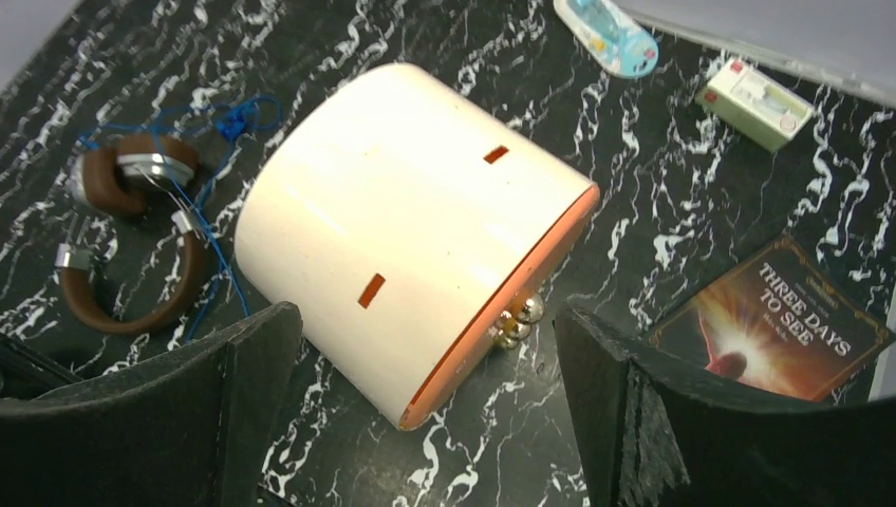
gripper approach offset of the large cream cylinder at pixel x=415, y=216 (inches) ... 4.2
